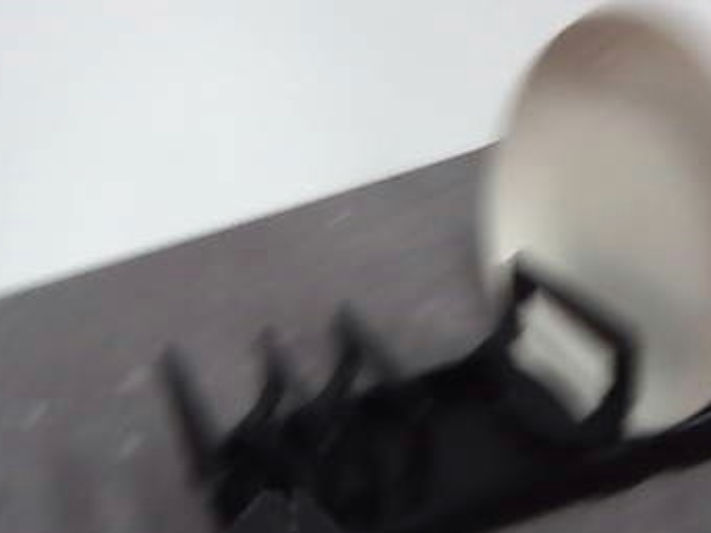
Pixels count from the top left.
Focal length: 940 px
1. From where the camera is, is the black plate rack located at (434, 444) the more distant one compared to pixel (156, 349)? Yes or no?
No.
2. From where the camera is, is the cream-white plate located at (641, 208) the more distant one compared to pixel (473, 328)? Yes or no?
No.
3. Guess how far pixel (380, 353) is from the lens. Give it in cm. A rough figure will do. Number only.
45
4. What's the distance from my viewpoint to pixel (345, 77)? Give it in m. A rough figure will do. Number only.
0.78
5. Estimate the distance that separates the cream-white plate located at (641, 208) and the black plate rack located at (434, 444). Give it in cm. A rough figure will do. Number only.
15
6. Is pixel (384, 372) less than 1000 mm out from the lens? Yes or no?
Yes.
